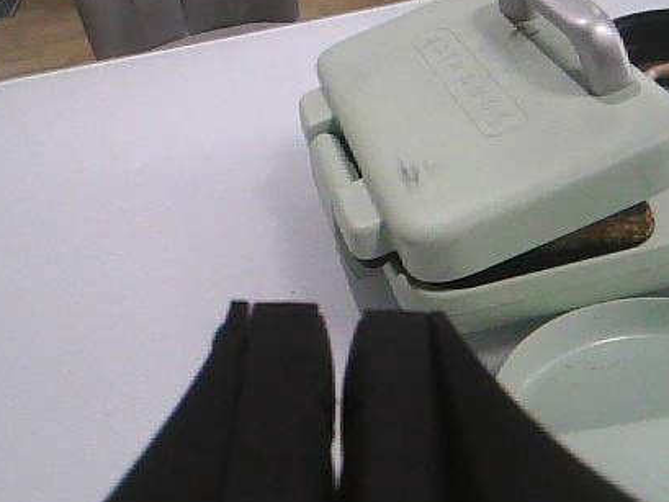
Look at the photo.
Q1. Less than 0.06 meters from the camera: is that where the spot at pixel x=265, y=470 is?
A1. No.

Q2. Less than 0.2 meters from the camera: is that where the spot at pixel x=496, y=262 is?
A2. No.

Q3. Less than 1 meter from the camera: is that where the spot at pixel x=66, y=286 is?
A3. Yes.

